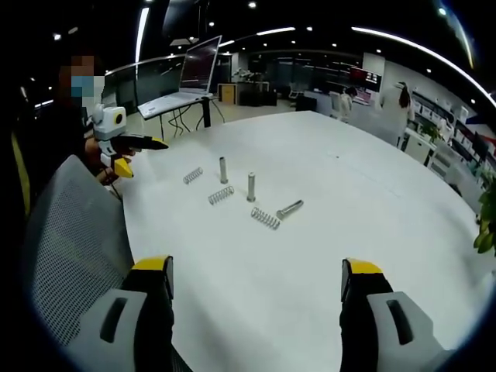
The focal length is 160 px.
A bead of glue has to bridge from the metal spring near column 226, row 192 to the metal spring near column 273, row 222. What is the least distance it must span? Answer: Approx. 0.060 meters
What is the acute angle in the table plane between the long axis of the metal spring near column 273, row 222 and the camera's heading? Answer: Approx. 52 degrees
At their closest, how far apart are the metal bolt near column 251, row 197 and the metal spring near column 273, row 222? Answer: Approx. 0.018 meters
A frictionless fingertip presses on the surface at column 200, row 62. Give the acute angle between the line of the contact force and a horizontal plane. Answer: Approx. 13 degrees
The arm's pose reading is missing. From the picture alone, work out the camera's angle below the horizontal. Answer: Approx. 38 degrees
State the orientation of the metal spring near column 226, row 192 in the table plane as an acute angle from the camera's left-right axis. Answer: Approx. 42 degrees
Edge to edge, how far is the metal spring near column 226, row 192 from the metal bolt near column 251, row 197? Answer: Approx. 0.038 meters
